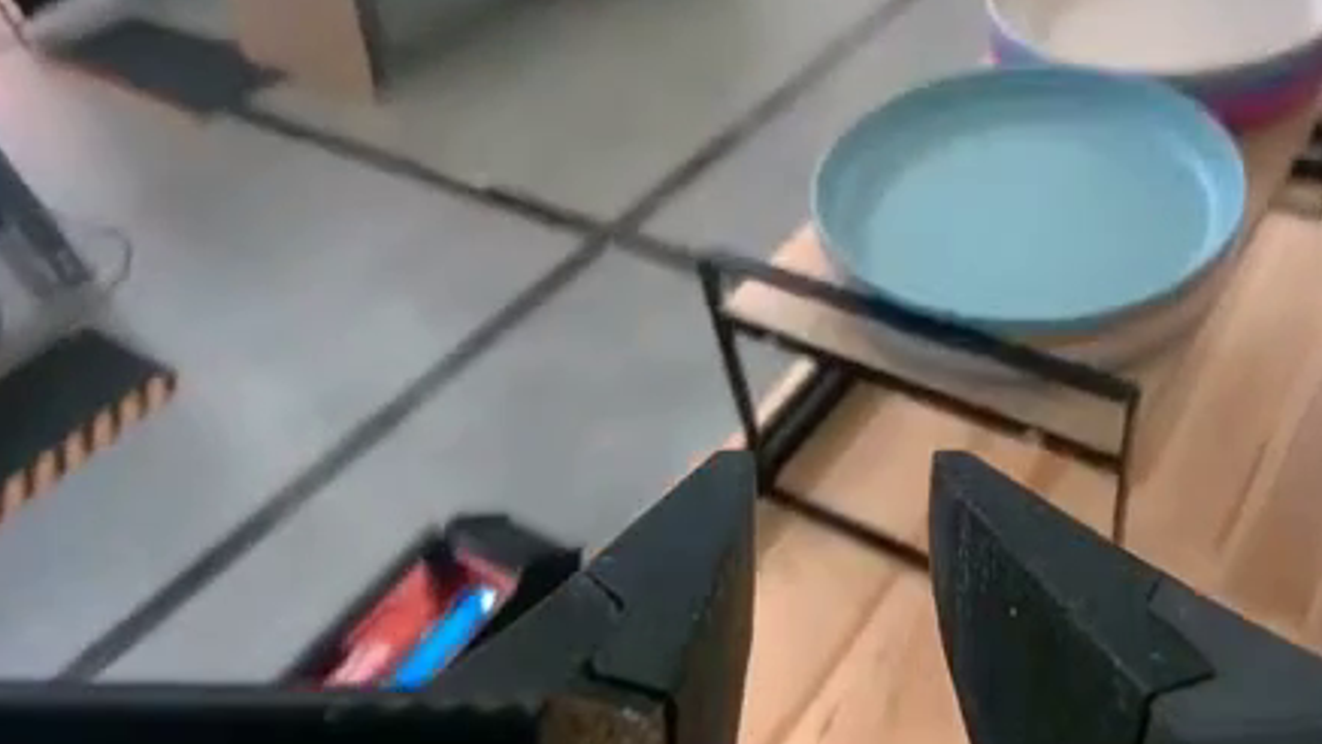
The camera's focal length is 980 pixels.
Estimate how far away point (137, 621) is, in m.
1.715
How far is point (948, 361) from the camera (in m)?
0.398
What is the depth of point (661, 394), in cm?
195.1
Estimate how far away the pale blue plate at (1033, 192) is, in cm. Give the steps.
Physical size ≈ 18.4 cm
Edge pixels: (815, 201), (1244, 201)
Size in the image = 1244 - 815 = 429 px
Depth = focal length · physical size / size in the image = 980 · 18.4 / 429 = 42.0 cm
